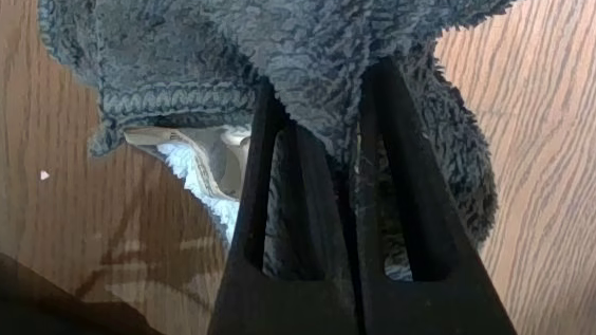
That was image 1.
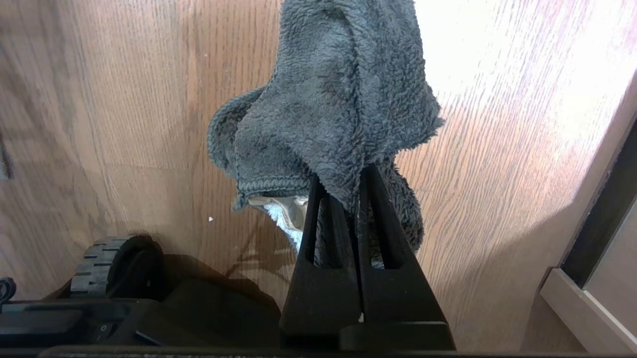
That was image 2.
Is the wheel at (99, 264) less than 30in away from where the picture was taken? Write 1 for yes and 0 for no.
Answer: 1
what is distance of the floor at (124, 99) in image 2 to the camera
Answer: Its depth is about 17.8in.
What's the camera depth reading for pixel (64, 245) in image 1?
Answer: Looks like 21.7in.
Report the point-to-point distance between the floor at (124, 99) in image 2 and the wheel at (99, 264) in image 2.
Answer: Straight line: 9.1in.
